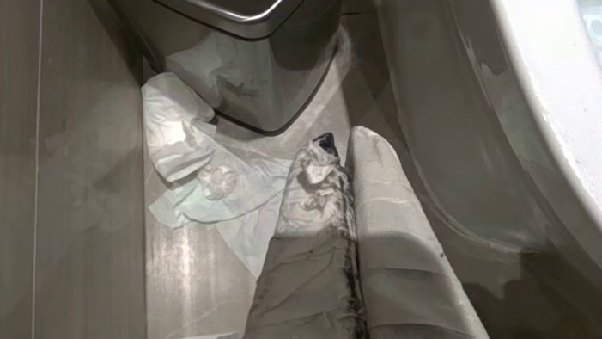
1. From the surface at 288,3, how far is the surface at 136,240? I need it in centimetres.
They're about 33.7 centimetres apart.
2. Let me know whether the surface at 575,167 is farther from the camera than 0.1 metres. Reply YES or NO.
YES.
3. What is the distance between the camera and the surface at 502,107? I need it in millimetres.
Estimated at 332 millimetres.
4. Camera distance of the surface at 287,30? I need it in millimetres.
It's 498 millimetres away.
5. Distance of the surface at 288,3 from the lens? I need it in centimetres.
I'd estimate 46.8 centimetres.
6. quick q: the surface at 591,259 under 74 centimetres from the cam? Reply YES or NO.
YES.
